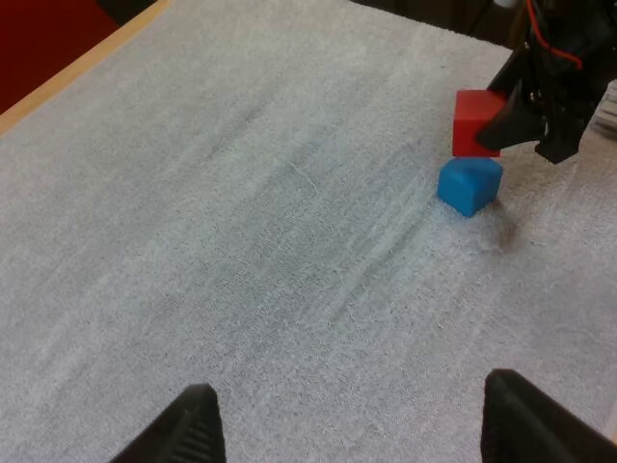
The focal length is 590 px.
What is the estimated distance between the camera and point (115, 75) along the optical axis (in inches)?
27.58

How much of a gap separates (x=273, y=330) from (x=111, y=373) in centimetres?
13.2

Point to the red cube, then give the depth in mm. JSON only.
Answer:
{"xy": [477, 122], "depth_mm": 453}

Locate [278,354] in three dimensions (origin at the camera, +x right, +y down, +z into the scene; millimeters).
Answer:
(-34, 90, 470)

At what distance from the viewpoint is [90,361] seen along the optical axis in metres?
0.48

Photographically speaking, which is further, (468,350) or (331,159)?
(331,159)

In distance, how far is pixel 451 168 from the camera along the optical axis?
521 mm

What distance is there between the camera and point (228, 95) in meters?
0.67

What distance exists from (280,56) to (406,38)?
15.3 cm

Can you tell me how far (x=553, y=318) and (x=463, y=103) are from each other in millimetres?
186

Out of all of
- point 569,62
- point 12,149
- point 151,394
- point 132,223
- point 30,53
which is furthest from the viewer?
point 30,53

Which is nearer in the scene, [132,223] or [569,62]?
[569,62]

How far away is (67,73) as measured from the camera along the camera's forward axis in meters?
0.71

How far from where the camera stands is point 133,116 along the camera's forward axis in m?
0.66

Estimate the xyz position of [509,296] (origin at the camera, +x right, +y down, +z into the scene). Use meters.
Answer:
(0.156, 0.045, 0.486)

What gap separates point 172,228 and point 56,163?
16.4 cm

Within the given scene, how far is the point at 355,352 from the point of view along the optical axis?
0.47m

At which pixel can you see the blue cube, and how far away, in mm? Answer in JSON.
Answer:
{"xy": [469, 184], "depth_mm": 506}

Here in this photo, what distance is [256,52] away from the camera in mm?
709
